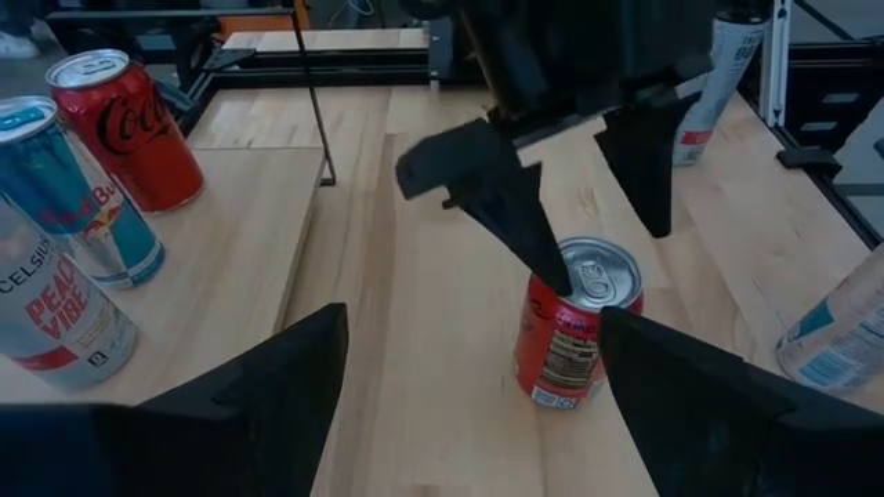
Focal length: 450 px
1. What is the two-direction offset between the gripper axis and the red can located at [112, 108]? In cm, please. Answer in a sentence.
Shift 25.3 cm left and 4.5 cm up.
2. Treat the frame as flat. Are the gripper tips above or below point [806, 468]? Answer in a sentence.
In the frame, the gripper tips are above point [806, 468].
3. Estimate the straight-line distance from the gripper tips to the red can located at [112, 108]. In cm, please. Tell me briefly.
35.2 cm, roughly.
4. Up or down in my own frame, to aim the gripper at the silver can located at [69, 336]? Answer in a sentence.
It's down.
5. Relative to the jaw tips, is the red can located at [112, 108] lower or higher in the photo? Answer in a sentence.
The red can located at [112, 108] is higher in the photo.
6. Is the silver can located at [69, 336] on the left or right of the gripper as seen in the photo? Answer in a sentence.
It's left for the silver can located at [69, 336].
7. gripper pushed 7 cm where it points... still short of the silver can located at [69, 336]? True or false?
true
